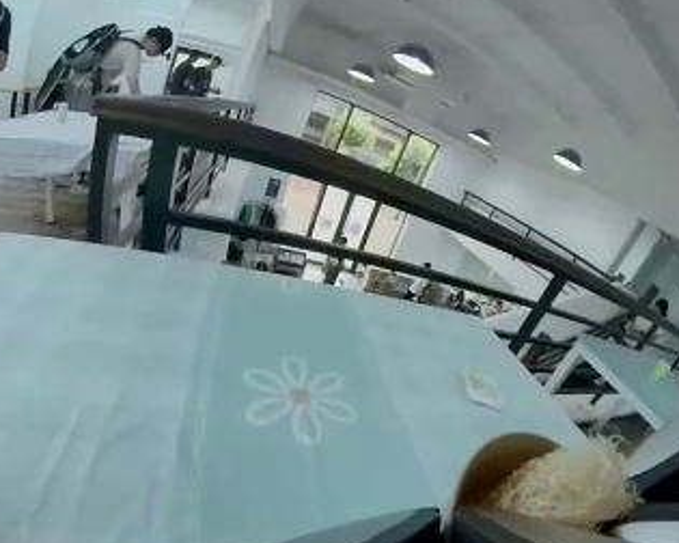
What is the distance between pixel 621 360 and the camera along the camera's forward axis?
3.608 feet

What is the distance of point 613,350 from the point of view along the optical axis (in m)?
1.21

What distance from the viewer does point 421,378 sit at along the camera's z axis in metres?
0.53

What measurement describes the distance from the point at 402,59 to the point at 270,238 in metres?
3.71

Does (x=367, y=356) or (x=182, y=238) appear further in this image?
(x=182, y=238)

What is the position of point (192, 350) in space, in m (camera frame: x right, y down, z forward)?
(-0.205, 0.099, 0.447)

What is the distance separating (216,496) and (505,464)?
0.28m

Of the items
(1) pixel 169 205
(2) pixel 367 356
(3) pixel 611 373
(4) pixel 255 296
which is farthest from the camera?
(3) pixel 611 373

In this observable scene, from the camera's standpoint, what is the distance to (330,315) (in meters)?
0.64

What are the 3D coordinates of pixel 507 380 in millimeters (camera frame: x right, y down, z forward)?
(357, 228, 606)

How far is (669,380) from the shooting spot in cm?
108.6

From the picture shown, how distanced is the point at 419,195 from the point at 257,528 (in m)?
0.81

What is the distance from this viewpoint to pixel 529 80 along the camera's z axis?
15.310 ft

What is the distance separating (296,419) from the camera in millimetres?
383

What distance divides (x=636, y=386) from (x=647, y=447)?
142.1 centimetres

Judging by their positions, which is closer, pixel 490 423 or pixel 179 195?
pixel 490 423

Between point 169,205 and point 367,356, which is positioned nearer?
point 367,356

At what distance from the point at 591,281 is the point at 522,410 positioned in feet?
3.30

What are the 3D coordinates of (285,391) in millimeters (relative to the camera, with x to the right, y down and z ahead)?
(-77, 155, 424)

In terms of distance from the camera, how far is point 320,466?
0.33 m

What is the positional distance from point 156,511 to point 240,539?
0.263 feet

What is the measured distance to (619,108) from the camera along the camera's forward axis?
374.6cm

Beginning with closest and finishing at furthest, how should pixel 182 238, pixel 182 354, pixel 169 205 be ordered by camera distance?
pixel 182 354 < pixel 169 205 < pixel 182 238
